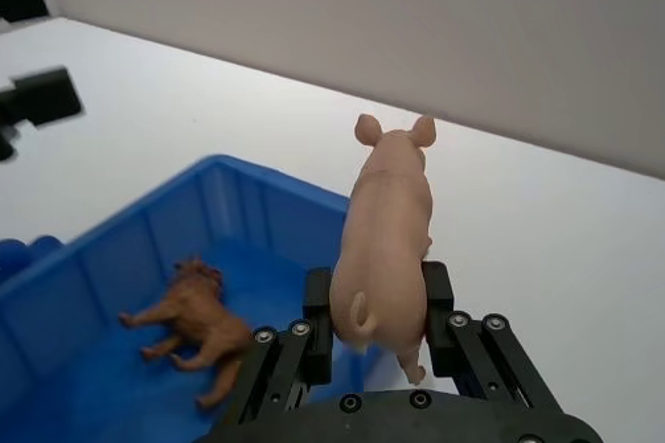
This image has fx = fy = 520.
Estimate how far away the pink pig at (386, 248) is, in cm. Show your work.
Real span ~ 2.6 cm
Opposite edges: (341, 246), (427, 250)
Apparent span = sqrt((427 - 341)**2 + (250 - 246)**2) = 86 px
Depth = focal length * real span / apparent span = 520 * 2.6 / 86 = 15.7 cm
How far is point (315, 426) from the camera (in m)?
0.100
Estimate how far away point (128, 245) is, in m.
0.325
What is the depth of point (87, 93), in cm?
62.2
